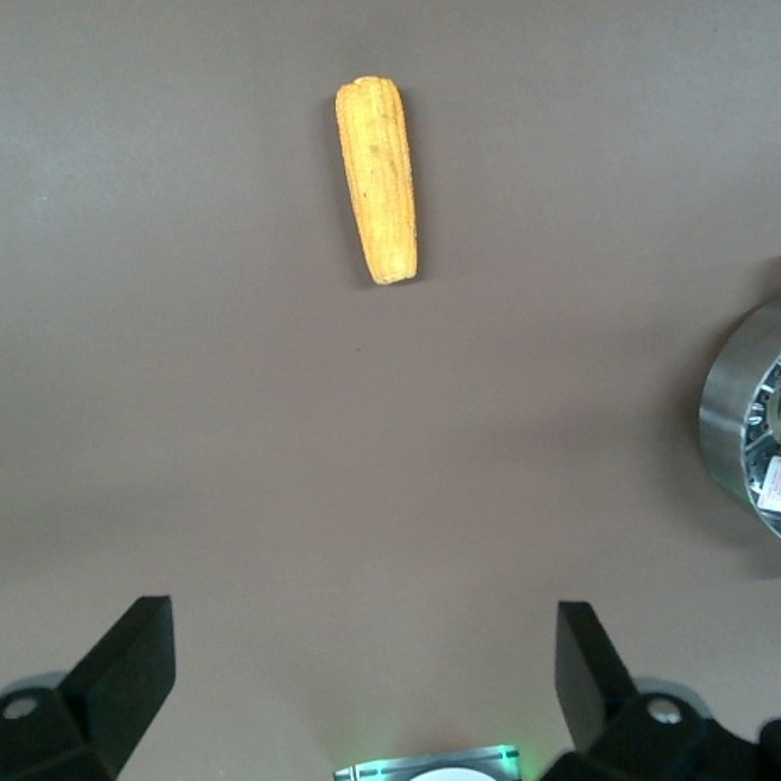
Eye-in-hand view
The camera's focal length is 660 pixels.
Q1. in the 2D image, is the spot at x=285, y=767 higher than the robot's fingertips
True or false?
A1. false

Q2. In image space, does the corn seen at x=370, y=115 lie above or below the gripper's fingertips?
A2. above

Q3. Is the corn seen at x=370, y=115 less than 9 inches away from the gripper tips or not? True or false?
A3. false

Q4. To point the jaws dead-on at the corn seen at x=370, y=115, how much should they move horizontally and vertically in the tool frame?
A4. left 0.7 inches; up 8.6 inches

